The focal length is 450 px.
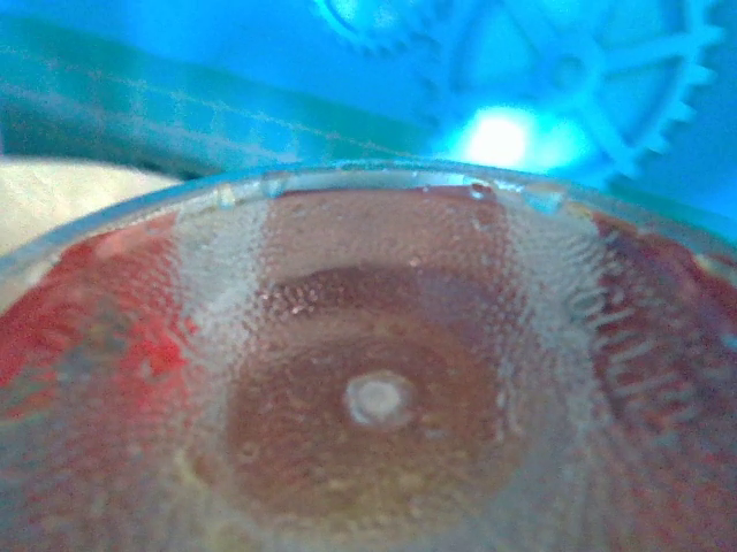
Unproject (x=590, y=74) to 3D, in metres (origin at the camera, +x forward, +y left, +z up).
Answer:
(0.434, -0.217, 0.197)

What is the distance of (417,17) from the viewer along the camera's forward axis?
403mm

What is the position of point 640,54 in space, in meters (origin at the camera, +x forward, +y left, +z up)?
(0.427, -0.262, 0.213)

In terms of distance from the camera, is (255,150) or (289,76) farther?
(255,150)

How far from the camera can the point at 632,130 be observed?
0.464 metres

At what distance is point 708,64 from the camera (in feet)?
1.422

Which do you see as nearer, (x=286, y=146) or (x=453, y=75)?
(x=453, y=75)

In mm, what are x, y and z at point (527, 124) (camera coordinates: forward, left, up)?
(457, -164, 154)

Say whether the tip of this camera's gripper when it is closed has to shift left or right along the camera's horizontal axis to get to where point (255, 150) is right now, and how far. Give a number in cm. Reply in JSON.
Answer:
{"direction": "left", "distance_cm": 11.7}

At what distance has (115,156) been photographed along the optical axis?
1.487 ft

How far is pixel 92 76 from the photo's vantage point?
0.414m

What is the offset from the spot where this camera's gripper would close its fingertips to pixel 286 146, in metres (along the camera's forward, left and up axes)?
(0.364, 0.085, 0.166)

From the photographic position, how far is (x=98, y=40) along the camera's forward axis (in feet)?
1.310

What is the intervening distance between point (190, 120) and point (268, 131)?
0.251 ft

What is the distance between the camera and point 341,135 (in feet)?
1.491

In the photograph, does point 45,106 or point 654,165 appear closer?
point 45,106

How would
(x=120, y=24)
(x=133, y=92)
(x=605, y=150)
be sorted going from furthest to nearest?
(x=605, y=150), (x=133, y=92), (x=120, y=24)

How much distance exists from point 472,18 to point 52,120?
0.412 m

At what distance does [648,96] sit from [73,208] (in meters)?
0.570

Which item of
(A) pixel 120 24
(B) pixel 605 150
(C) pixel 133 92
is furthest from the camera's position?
(B) pixel 605 150

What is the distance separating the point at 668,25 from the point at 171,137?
48.9cm

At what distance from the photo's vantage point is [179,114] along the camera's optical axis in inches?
17.15

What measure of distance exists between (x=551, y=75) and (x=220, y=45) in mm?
315

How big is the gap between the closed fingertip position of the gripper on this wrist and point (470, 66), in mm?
419

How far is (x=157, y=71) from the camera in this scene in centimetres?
41.5

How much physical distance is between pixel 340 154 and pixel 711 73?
0.376 meters
